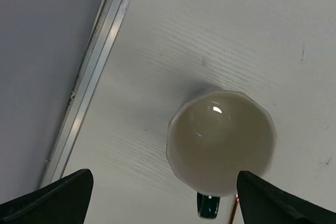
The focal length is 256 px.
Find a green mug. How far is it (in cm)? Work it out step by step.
Position in the image: (221, 141)
Edges: (180, 179), (259, 106)
Size in pixels = √((259 − 180)² + (179 − 106)²) = 108 px
Physical size ≈ 8.2 cm
Distance = focal length × physical size / size in pixels = 256 × 8.2 / 108 = 19.4 cm
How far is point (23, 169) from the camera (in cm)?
29.9
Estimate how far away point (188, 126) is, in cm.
19.2
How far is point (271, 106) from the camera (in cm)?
29.1
